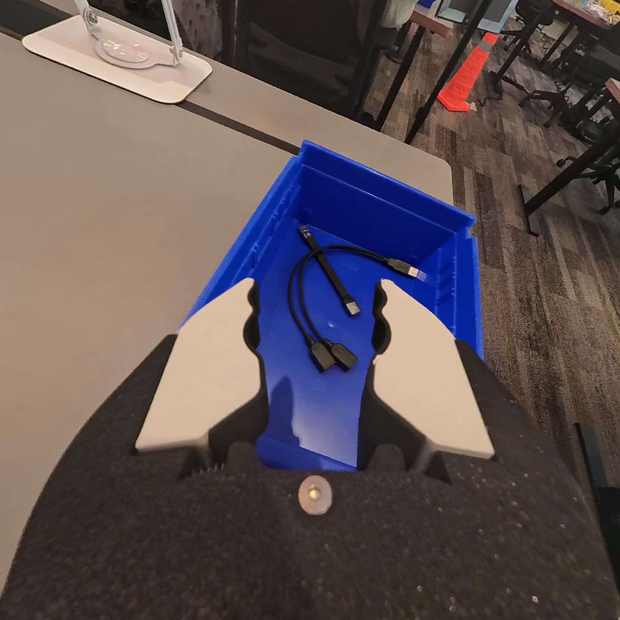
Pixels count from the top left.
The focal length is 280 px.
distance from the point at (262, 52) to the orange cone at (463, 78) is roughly 94 inches
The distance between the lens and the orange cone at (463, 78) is 95 inches.
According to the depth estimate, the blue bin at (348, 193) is 13 inches from the camera.
